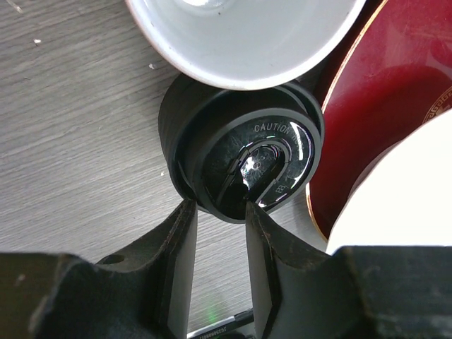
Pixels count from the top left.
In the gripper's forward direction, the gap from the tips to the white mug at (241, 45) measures 1.6 cm.
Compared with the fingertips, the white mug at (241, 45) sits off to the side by 0.9 cm to the right.
